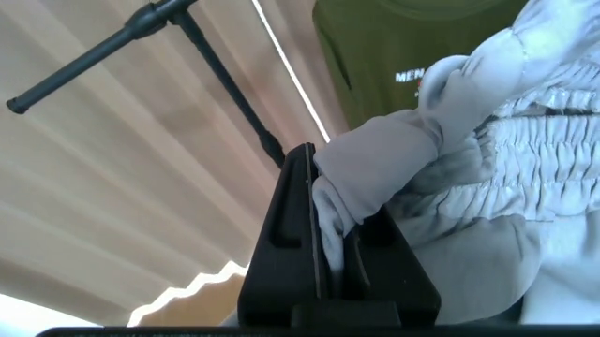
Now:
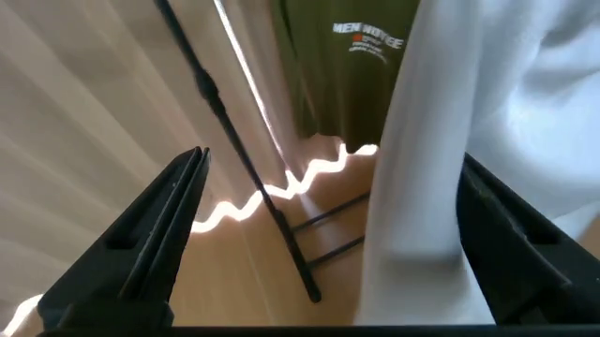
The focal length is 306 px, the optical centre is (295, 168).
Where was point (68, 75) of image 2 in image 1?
[163, 130]
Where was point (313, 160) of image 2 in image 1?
hidden
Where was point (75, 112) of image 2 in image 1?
[167, 159]
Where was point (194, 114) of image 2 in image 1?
[265, 157]
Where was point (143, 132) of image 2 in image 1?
[221, 173]
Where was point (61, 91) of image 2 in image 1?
[157, 143]
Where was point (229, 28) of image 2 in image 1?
[294, 81]
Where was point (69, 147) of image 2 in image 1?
[163, 186]
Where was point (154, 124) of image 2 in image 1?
[230, 167]
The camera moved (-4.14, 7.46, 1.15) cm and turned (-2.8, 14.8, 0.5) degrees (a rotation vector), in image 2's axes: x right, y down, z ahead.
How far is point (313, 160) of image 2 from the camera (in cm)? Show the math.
In image 1: hidden, so can't triangulate
Depth: about 118.7 cm
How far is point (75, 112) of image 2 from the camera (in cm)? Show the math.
In image 1: (167, 159)
Lens distortion: small
With the camera's turn undone = (167, 159) rotated by (2.8, -14.8, -0.5) degrees = (59, 143)
Disparity in y = 143 - 112 = 31 px
Pixels from centre = 143 - 168 = -25 px
Depth = (focal length * move down - pixels from centre * move ahead) / disparity = (306 * 7.46 - (-25) * 1.15) / 31 = (2282.76 - (-28.75)) / 31 = 2311.51 / 31 = 74.6 cm
